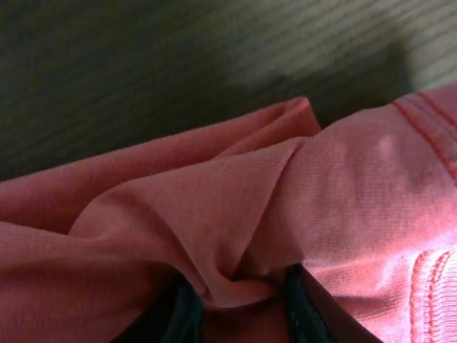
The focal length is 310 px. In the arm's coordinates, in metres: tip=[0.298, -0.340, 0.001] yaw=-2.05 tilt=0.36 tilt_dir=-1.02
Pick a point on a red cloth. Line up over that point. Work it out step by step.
Red cloth: pixel (391, 195)
Spot straight below the gripper: (240, 281)
Offset right in the picture ≈ 0.030 m
Offset up in the picture ≈ 0.033 m
Picture right, in the arm's axes = (cos(yaw), sin(yaw)) = (cos(-2.05), sin(-2.05)) = (-0.461, -0.887)
Picture up, in the arm's axes = (-sin(yaw), cos(yaw)) = (0.887, -0.461)
Move = offset right × picture right + offset up × picture up = 0.030 × (-0.461, -0.887) + 0.033 × (0.887, -0.461) = (0.015, -0.042) m
Goal = tip + move = (0.298, -0.340) + (0.015, -0.042) = (0.313, -0.382) m
Distance to move = √(0.015² + (-0.042)²) = 0.045 m
Already lined up (within 0.02 m)? 0.045 ≥ 0.02, so no
